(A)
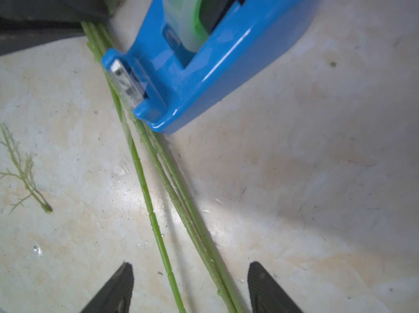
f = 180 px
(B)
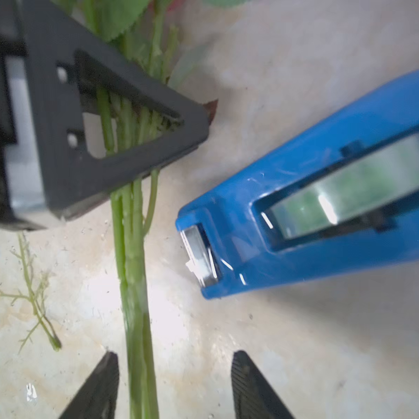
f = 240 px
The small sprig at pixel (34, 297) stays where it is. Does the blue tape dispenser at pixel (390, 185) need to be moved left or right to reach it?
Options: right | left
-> left
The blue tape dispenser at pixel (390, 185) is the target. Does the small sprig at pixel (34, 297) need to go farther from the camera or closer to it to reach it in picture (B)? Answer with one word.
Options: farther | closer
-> closer
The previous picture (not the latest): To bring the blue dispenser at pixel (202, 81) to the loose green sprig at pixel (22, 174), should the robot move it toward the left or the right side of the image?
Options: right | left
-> left
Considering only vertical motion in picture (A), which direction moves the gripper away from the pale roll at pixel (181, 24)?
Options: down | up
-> down
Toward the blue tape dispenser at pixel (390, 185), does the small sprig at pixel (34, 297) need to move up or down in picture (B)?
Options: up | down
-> up
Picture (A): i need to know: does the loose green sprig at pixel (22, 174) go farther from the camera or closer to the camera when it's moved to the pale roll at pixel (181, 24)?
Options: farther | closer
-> closer
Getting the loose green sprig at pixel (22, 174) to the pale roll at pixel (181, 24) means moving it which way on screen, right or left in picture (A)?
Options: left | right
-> right
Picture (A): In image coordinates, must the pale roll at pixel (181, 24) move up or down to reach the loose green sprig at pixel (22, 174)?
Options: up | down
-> down
